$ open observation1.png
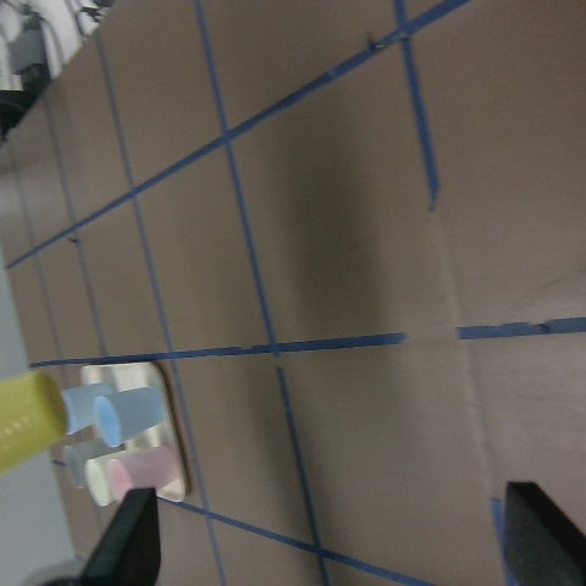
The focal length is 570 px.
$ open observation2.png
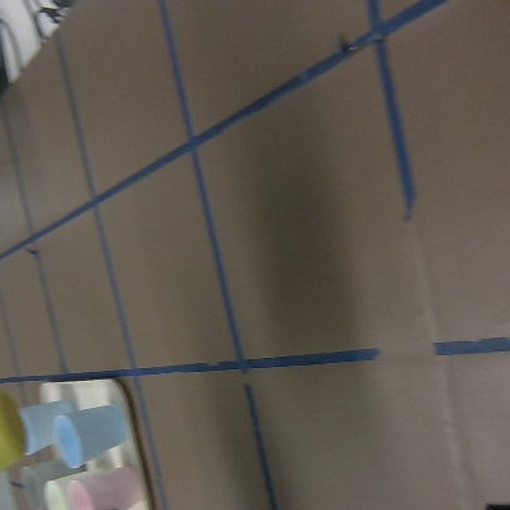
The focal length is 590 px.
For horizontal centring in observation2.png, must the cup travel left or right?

right

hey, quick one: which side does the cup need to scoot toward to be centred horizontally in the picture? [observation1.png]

right

